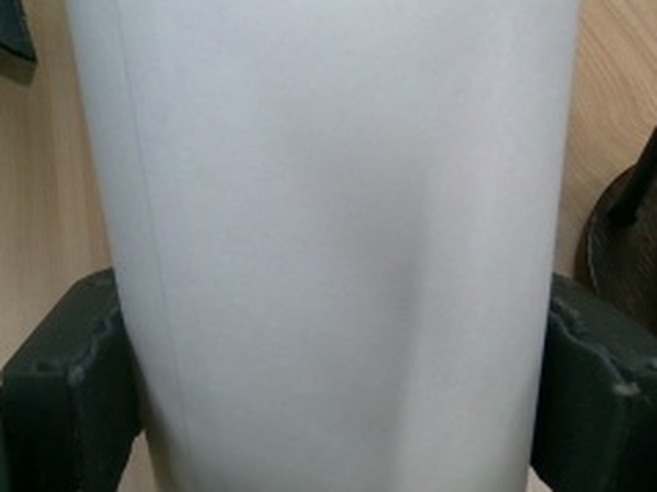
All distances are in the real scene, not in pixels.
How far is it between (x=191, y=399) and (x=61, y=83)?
251mm

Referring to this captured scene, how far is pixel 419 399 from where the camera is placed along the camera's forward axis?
0.193 ft

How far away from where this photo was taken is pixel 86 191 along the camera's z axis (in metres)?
0.23

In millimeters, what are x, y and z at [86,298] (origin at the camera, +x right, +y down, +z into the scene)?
(-33, 7, 79)

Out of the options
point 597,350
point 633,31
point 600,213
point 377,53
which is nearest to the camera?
point 377,53

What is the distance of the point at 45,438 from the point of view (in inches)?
2.41

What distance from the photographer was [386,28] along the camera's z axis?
0.156 ft

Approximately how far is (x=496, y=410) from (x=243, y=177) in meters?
0.04

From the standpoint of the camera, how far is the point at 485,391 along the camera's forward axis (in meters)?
0.06

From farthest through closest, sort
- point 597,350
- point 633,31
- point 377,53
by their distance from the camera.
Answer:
point 633,31 → point 597,350 → point 377,53

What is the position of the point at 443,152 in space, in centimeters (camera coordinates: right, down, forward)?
(1.0, -0.8, 5.2)

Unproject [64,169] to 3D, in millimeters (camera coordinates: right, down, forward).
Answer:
(-109, -32, 239)

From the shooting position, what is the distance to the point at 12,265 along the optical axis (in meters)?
0.21

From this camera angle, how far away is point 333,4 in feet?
0.15

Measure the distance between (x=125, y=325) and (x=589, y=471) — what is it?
57 millimetres

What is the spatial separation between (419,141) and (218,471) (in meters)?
0.04

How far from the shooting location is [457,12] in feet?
0.16

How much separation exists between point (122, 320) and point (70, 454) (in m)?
0.02

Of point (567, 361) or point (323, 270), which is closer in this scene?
point (323, 270)

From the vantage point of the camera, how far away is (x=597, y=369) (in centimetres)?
6.9

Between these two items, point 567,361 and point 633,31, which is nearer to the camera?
point 567,361

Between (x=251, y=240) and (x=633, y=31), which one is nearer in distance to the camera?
(x=251, y=240)
